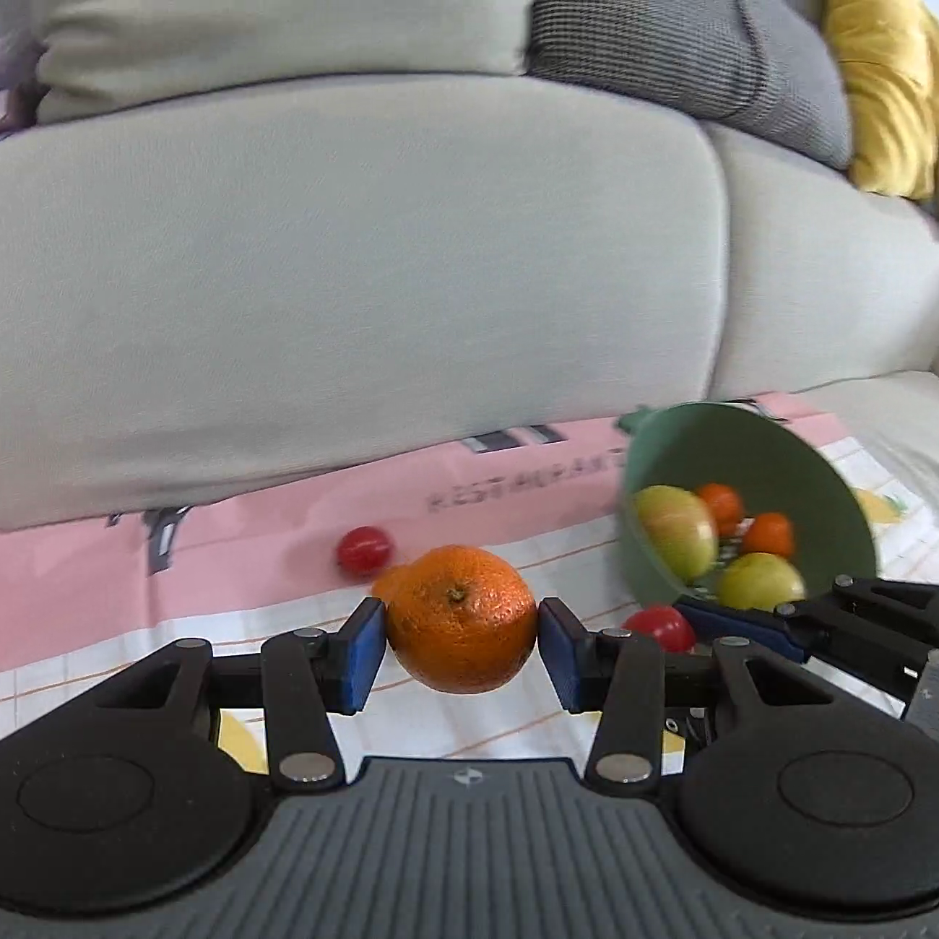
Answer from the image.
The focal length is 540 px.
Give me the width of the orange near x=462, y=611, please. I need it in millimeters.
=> About 40 millimeters across.
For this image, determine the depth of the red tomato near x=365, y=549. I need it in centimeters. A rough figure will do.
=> Maybe 32 centimeters.
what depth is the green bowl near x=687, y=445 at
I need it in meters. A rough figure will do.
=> The camera is 0.38 meters from the green bowl near x=687, y=445.
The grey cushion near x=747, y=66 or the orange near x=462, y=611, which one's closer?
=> The orange is closest.
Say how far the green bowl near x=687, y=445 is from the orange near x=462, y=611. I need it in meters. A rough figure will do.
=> roughly 0.30 meters
